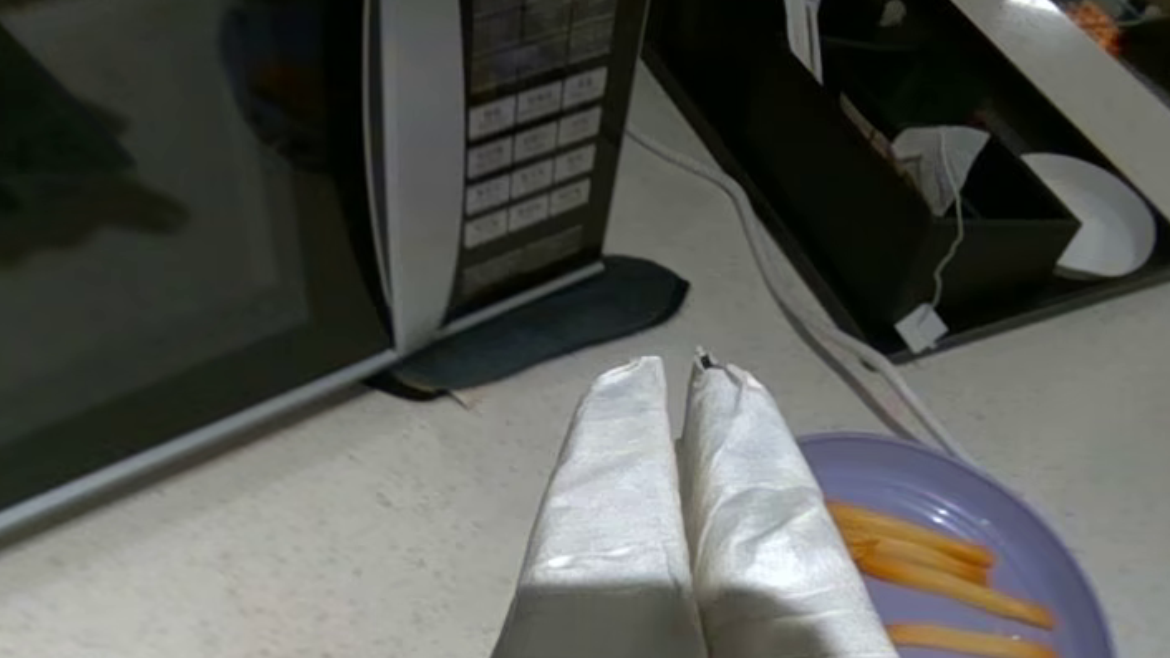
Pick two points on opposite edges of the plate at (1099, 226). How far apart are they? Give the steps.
True size: about 7.4 cm
Opposite edges: (1079, 160), (1115, 275)
Size in pixels = sqrt((1115 - 1079)^2 + (275 - 160)^2) = 121 px
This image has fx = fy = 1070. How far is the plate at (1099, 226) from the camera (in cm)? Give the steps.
Depth = focal length * true size / size in pixels = 1070 * 7.4 / 121 = 65.4 cm
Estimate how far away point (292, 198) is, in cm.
37.6
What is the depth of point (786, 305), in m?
0.595
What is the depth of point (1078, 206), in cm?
62.3
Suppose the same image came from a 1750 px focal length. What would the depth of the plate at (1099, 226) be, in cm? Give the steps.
Depth = focal length * true size / size in pixels = 1750 * 7.4 / 121 = 107.0 cm
